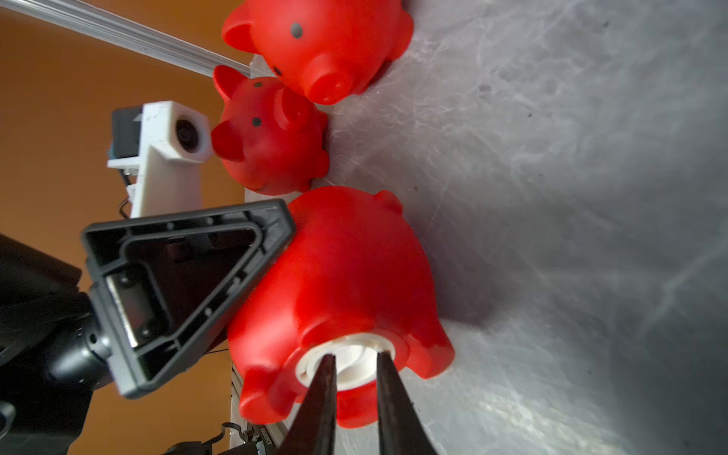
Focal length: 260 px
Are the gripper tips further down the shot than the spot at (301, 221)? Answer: yes
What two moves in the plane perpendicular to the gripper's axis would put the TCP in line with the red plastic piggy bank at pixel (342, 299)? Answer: 0.6 centimeters left, 2.4 centimeters up
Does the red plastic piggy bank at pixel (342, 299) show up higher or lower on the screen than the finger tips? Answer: higher
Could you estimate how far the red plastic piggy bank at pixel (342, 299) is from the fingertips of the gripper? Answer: approx 2.6 centimeters
